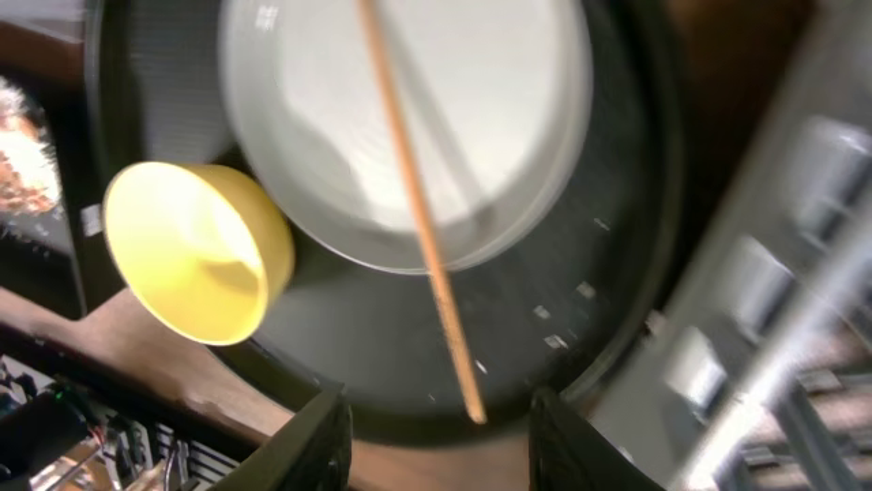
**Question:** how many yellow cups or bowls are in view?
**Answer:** Just one

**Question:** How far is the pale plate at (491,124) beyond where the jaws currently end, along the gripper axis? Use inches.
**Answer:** 6

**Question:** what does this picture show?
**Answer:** A wrist camera view of a wooden stick lying across a pale round dish, with a yellow cup beside it on a round black surface and dark gripper fingers at the bottom edge.

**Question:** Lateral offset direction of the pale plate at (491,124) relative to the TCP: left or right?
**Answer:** right

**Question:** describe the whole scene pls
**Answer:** The camera looks down at a round black tray-like surface holding a pale dish and a yellow cup, with a thin wooden stick resting across the dish. A blurry grey structure with shiny highlights fills the right side, and cluttered items show at the left edge. Two dark gripper fingertips poke in from the bottom.

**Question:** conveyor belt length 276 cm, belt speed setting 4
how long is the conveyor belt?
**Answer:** 276 cm

